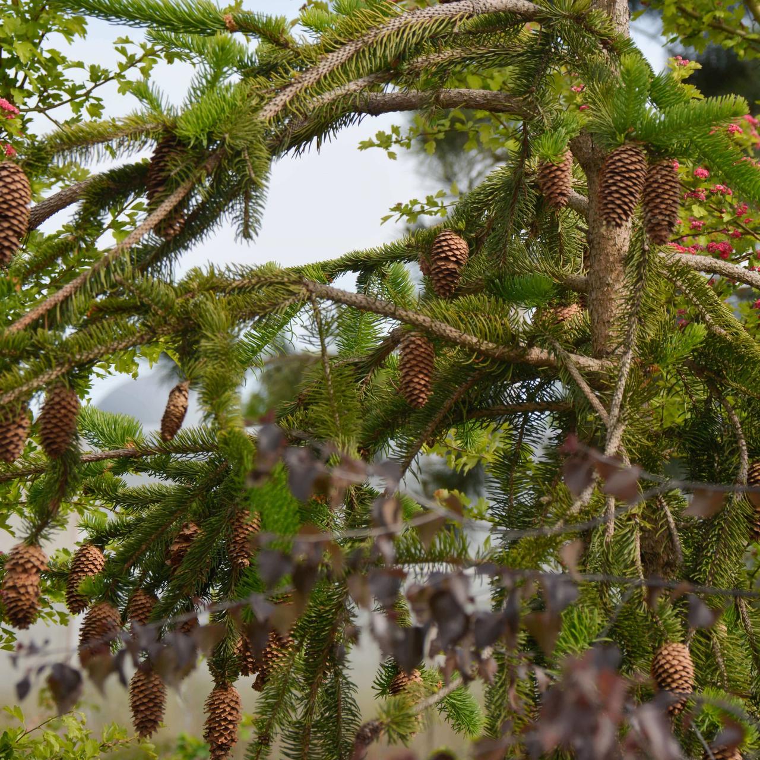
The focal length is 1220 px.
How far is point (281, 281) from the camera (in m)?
1.418
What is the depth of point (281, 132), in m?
1.472
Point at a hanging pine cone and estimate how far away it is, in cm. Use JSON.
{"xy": [160, 184], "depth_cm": 135.2}
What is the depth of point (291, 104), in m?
1.437
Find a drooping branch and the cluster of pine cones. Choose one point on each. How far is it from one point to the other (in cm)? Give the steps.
Drooping branch: pixel (450, 333), depth ≈ 150.9 cm
Cluster of pine cones: pixel (622, 189), depth ≈ 141.7 cm
Offset across the image ≈ 25.3 cm
Depth offset = 150.9 - 141.7 = 9.2 cm
Distance = √(offset across the image² + depth offset²) = √(25.3² + 9.2²) = 26.9 cm
